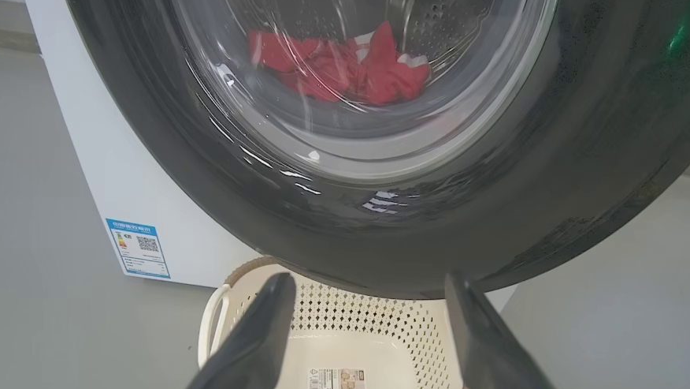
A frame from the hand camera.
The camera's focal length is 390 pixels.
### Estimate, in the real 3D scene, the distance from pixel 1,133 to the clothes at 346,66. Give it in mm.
870

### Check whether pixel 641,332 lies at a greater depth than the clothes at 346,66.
yes

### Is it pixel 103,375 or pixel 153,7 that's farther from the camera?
pixel 103,375

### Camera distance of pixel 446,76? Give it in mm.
403

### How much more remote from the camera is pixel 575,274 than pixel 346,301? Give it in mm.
186

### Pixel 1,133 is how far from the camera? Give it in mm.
869

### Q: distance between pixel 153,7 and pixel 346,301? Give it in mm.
404

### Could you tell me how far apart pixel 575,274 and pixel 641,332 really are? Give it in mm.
148

